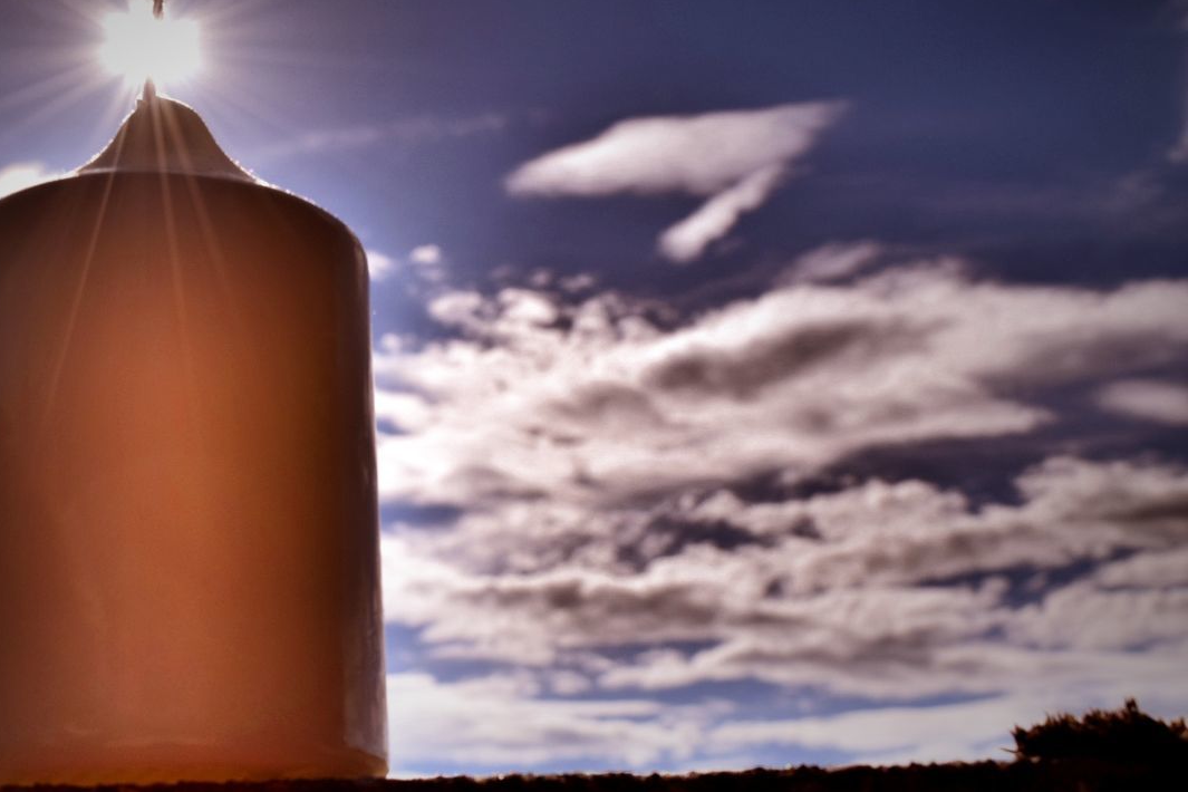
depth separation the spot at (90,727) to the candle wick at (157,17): 6.6 cm
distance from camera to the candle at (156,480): 31.3 cm
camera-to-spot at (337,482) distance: 32.6 cm
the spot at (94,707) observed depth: 30.6 cm
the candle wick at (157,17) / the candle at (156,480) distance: 9.9 cm
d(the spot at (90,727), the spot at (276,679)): 2.7 cm
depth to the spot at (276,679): 31.2 cm
